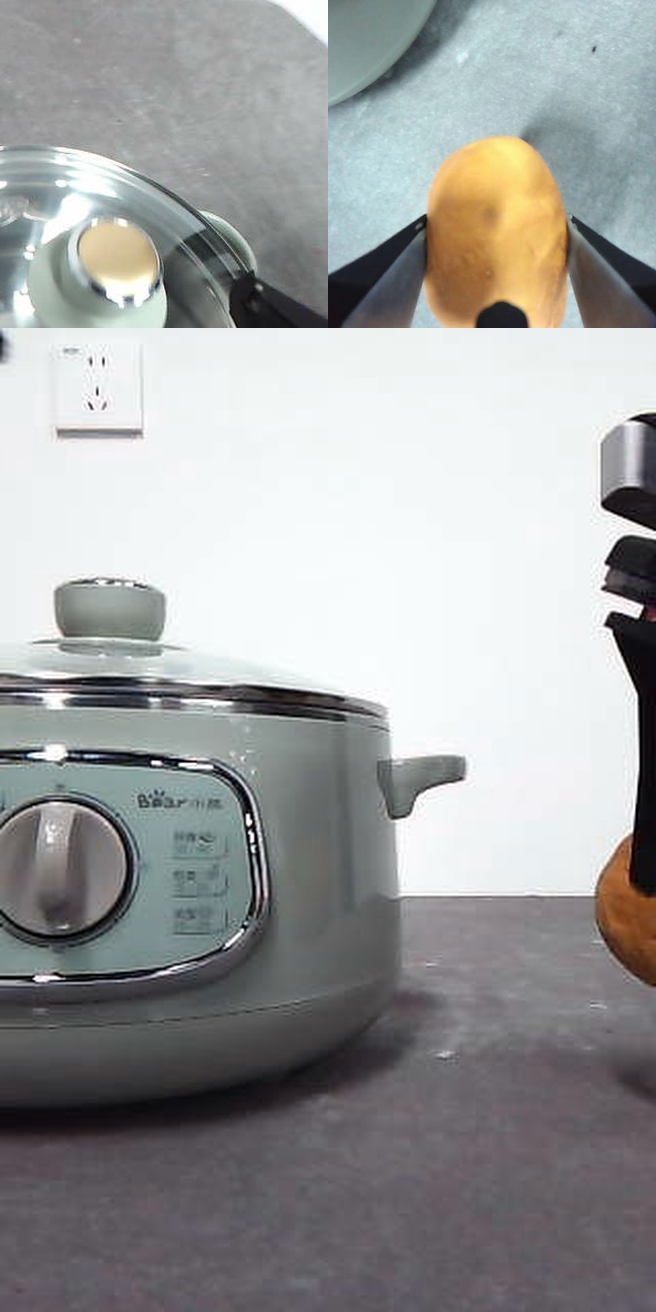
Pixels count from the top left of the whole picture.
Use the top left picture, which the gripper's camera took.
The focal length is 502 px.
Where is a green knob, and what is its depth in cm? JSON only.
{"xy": [104, 281], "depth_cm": 21.4}
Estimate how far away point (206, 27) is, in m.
0.856
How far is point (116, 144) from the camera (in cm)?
57.5
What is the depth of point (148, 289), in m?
0.221
